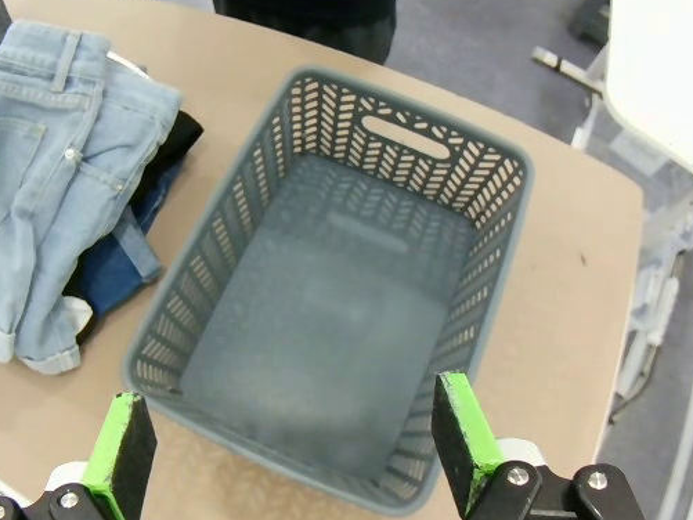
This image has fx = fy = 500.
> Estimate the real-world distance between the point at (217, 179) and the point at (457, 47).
About 160 centimeters.
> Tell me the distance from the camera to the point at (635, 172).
About 166 centimeters.
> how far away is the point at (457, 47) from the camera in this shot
About 180 centimeters.
